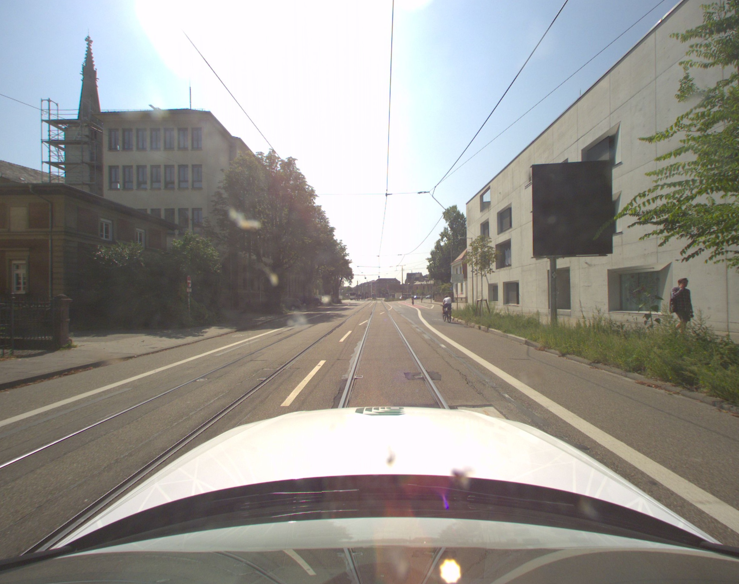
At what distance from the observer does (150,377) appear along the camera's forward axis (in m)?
6.37

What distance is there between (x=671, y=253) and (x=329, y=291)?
54.6 meters

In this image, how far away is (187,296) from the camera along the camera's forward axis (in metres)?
17.2

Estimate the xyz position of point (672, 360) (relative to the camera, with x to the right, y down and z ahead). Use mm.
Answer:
(5279, 1175, 5044)

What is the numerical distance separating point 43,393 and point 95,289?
14498 mm

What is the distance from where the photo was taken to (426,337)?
10.6m

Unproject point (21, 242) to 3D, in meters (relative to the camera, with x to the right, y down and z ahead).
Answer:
(-18.60, -2.62, 16.35)

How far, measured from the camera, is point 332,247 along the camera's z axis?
45758mm

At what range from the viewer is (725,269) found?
31.6 ft

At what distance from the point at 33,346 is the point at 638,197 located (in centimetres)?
1713

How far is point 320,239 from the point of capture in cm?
2822

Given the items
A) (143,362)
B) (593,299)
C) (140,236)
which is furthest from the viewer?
(140,236)

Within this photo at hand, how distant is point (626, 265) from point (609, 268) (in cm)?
113

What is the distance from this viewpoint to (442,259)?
72.5 metres

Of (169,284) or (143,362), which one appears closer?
(143,362)

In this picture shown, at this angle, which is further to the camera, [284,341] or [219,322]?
[219,322]

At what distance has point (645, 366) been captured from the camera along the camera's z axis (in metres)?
5.56

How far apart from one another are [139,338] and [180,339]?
1.48m

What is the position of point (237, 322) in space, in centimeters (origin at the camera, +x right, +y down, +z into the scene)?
(-874, 200, 1992)

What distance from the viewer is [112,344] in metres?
10.9

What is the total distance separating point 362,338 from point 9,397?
326 inches

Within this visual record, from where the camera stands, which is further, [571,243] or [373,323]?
[373,323]

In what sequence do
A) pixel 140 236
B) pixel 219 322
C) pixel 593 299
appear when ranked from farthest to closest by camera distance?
pixel 140 236, pixel 219 322, pixel 593 299
